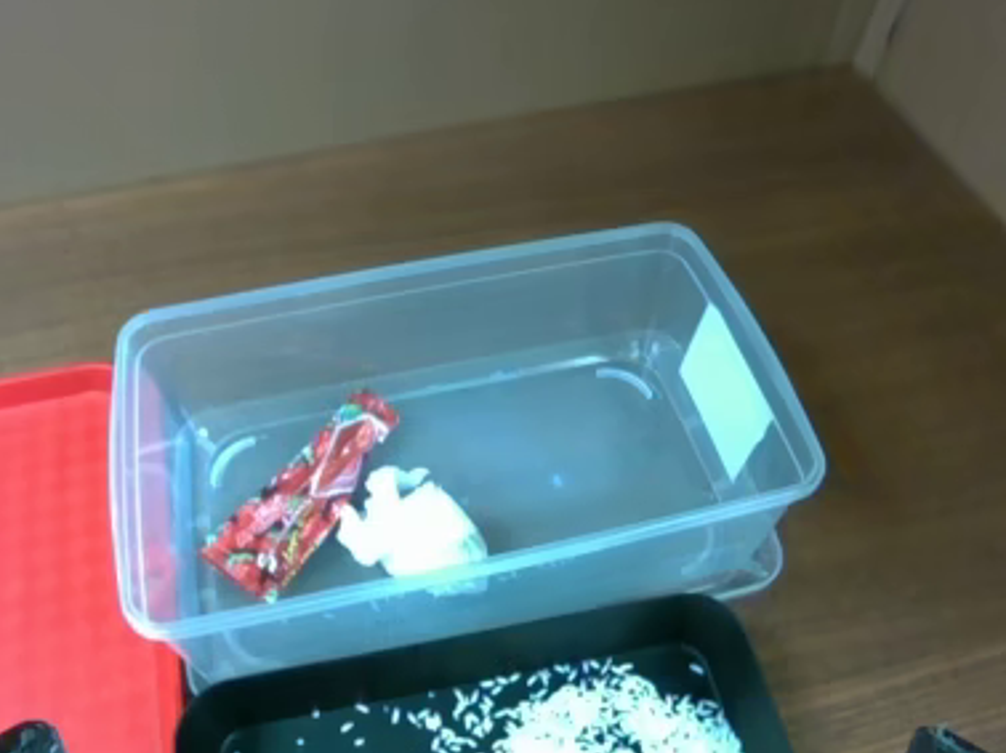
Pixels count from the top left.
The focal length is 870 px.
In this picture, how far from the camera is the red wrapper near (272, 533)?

Roughly 18.2 in

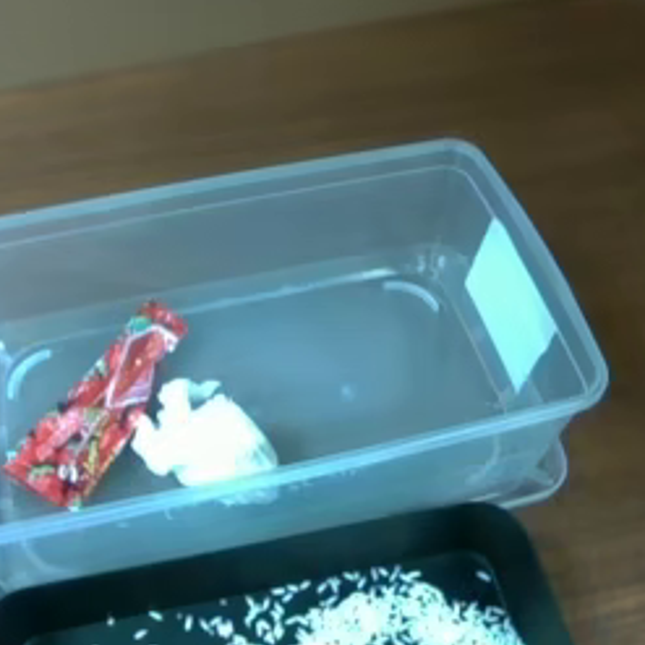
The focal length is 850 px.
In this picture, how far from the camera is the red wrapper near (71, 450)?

Roughly 18.1 in

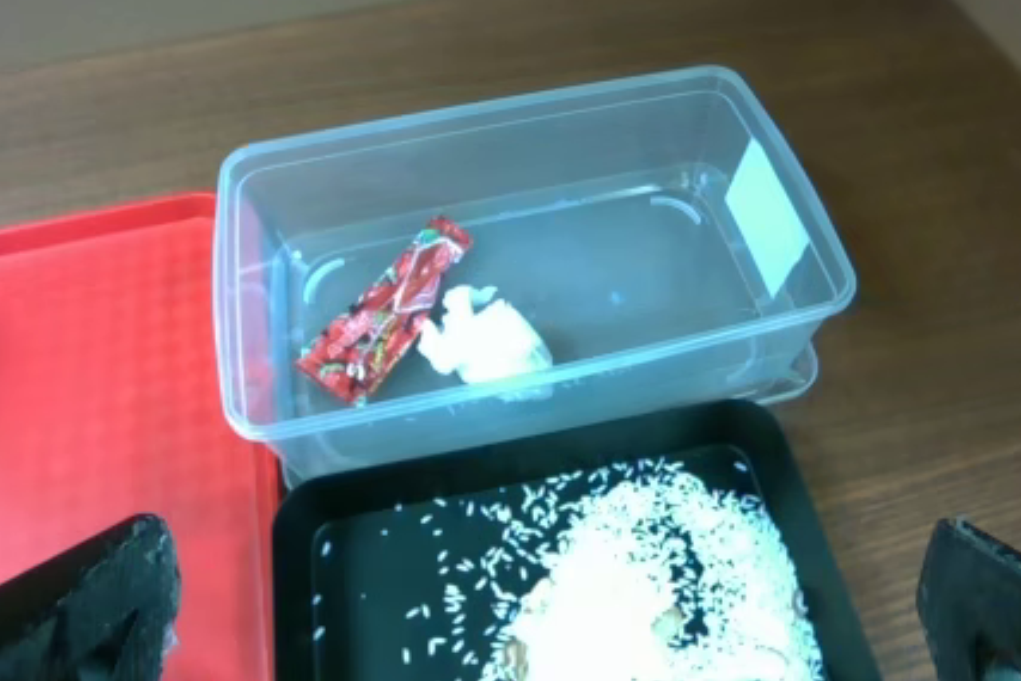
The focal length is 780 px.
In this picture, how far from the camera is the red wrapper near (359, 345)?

Roughly 18.1 in

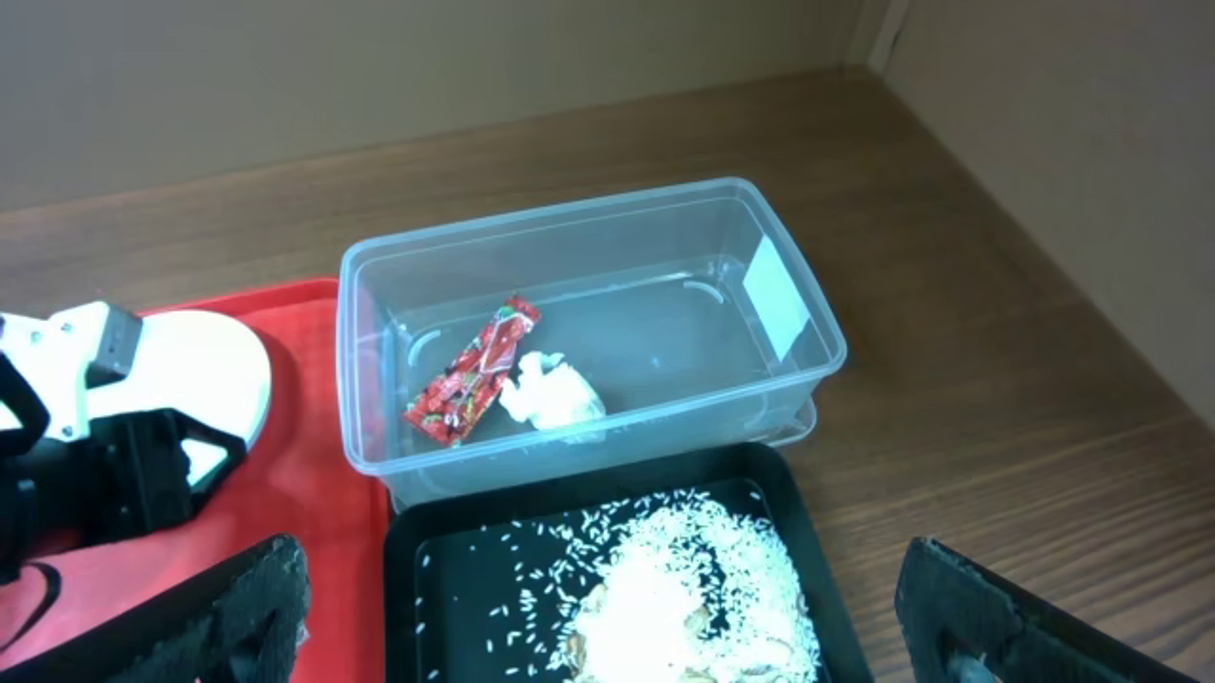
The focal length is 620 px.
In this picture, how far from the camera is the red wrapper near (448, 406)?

Roughly 18.0 in

